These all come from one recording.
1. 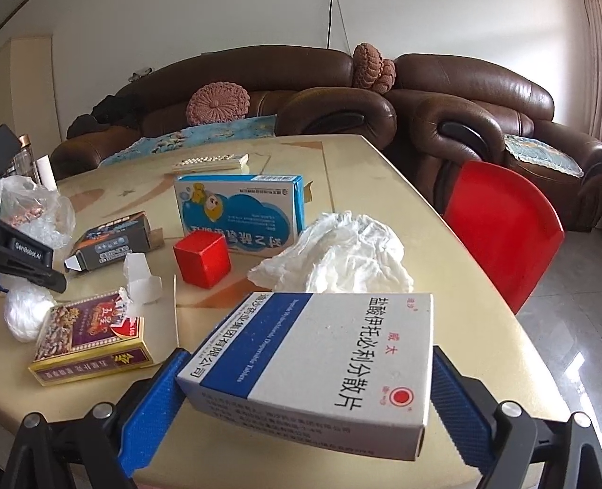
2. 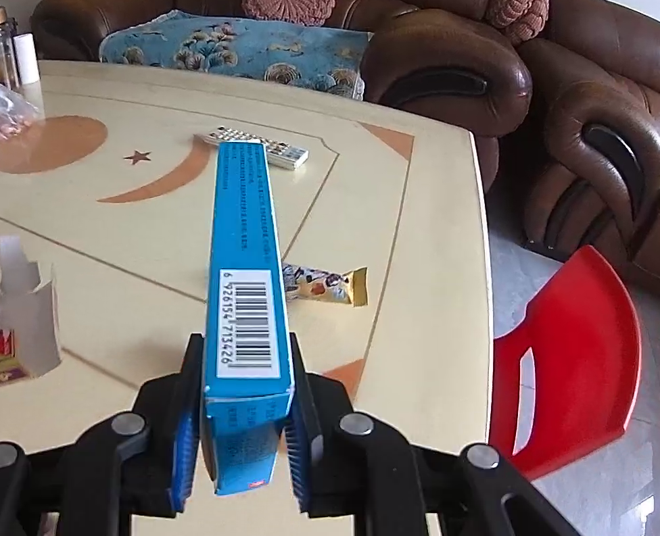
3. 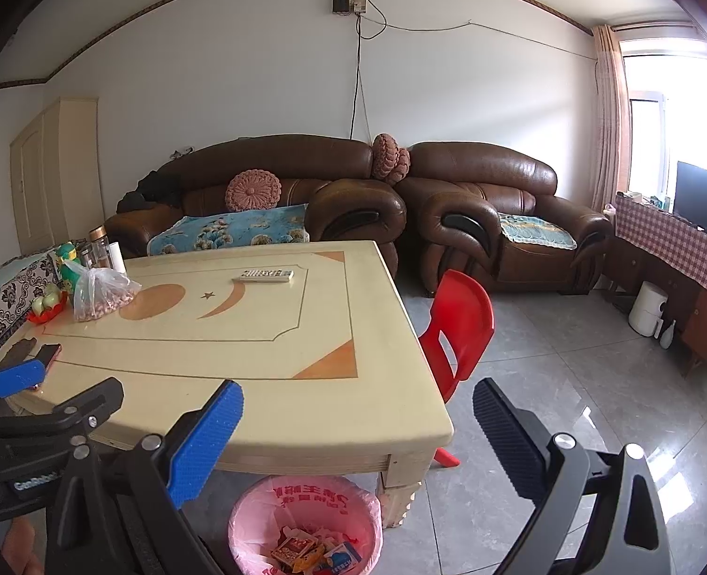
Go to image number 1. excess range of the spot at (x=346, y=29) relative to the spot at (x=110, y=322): 139.6 cm
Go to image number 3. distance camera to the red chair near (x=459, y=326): 64.8 cm
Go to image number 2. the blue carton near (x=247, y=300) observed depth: 9.2 cm
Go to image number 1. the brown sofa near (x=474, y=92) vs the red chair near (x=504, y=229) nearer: the red chair
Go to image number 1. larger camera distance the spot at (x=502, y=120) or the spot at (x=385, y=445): the spot at (x=502, y=120)
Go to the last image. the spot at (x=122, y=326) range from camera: 51.6 cm
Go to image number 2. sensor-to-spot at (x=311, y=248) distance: 41.6 cm
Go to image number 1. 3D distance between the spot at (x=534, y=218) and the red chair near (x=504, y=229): 6.7 cm
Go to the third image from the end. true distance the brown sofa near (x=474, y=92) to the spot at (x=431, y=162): 88.5 cm
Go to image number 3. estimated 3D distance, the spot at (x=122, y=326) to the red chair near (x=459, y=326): 80.7 cm
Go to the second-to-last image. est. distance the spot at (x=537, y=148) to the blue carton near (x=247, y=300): 132.2 cm
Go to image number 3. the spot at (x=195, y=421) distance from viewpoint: 8.2 cm
